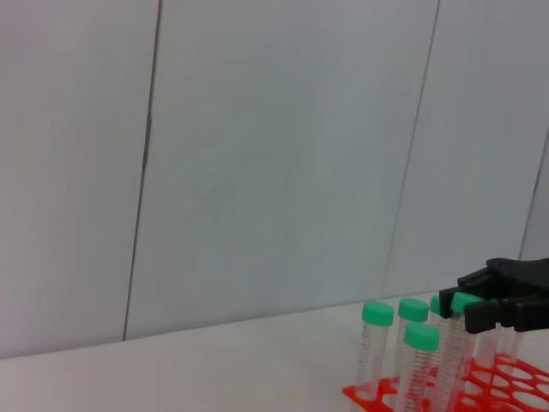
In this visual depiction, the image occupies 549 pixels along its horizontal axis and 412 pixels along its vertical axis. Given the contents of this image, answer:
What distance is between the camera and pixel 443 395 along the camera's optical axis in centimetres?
37.1

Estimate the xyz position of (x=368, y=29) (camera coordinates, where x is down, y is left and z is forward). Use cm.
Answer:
(-20.7, -11.5, 61.0)

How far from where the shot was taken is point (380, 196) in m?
0.693

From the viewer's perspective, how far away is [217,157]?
0.531 meters

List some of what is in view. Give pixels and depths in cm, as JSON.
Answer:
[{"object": "rack", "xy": [508, 379], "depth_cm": 43.4}, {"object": "tube", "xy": [463, 302], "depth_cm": 37.0}]

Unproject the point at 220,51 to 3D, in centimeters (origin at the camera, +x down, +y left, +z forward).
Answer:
(-15.1, 4.7, 50.5)

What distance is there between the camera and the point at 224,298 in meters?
0.578

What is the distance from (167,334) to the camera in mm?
531

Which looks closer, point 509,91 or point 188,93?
point 188,93

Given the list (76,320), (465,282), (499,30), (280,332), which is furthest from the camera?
(499,30)

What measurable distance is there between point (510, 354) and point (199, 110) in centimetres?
36.1

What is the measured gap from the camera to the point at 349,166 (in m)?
0.645

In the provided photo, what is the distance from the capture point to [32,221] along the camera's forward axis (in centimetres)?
44.3

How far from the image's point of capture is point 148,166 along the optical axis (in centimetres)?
49.1

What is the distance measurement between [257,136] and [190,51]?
114 mm

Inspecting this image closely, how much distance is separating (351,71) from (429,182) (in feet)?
0.741

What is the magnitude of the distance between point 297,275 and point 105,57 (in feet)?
1.090

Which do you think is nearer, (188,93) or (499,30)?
(188,93)
